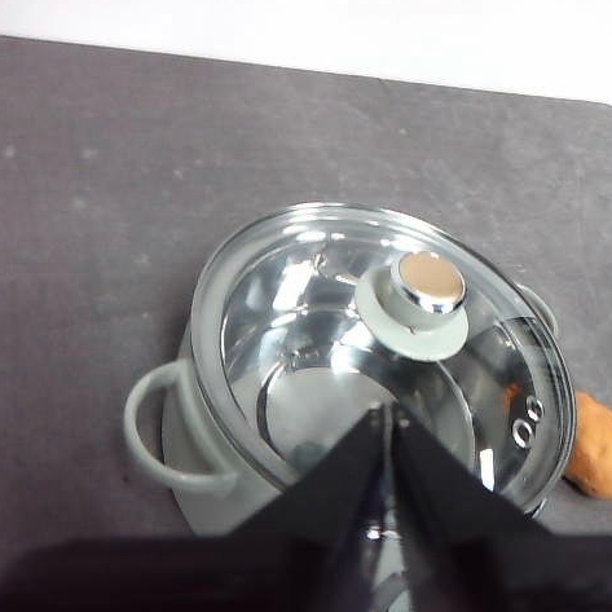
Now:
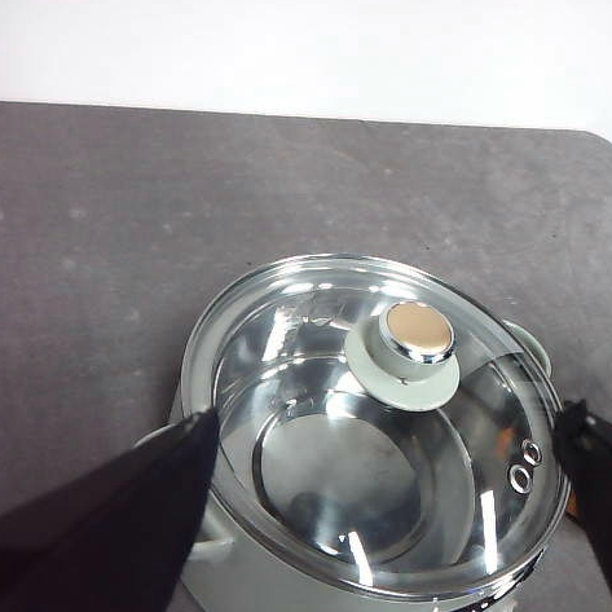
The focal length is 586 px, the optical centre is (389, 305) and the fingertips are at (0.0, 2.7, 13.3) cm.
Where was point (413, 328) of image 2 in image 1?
[425, 277]
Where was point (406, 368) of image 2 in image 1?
[416, 316]
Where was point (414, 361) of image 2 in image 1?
[424, 310]
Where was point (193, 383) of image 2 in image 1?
[202, 323]
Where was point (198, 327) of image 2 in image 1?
[208, 269]
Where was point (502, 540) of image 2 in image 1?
[502, 491]
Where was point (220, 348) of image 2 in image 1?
[230, 289]
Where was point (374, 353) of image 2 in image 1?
[384, 301]
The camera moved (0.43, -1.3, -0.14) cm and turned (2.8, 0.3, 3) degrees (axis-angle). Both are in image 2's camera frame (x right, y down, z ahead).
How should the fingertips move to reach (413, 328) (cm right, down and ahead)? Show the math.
In image 1: (425, 277)
Lens distortion: small
Corrected for the turn = (425, 277) rotated by (-2.8, -0.3, -3) degrees = (421, 304)
Parallax in y = 304 - 328 = -24 px
Pixels from centre = 304 - 305 = -1 px
Depth = (focal length * move down - pixels from centre * move ahead) / parallax = (586 * (-1.3) - (-1) * (-0.14)) / (-24) = (-761.8 - 0.14) / (-24) = -761.94 / (-24) = 31.7 cm
Right of the camera = (x - centre x) * depth / focal length = (413 - 389) * 31.7 / 586 = 1.3 cm
Down from the camera = (y - centre y) * depth / focal length = (328 - 305) * 31.7 / 586 = 1.2 cm
Offset = (right, down, depth) - fingertips = (1.3, 1.2, 31.7) - (0.0, 2.7, 13.3) = (1.3, -1.5, 18.4) cm
If I closed now, would that point be between the fingertips? no
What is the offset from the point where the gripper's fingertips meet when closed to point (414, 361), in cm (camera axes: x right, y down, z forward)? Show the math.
In image 1: (424, 310)
Lens distortion: small
Corrected for the turn = (424, 310) rotated by (-2.8, -0.3, -3) degrees = (422, 337)
Parallax in y = 337 - 361 = -24 px
Pixels from centre = 337 - 305 = 32 px
Depth = (focal length * move down - pixels from centre * move ahead) / parallax = (586 * (-1.3) - 32 * (-0.14)) / (-24) = (-761.8 - (-4.48)) / (-24) = -757.32 / (-24) = 31.6 cm
Right of the camera = (x - centre x) * depth / focal length = (414 - 389) * 31.6 / 586 = 1.3 cm
Down from the camera = (y - centre y) * depth / focal length = (361 - 305) * 31.6 / 586 = 3.0 cm
Offset = (right, down, depth) - fingertips = (1.3, 3.0, 31.6) - (0.0, 2.7, 13.3) = (1.3, 0.3, 18.3) cm
If I closed now, would that point be between the fingertips? no
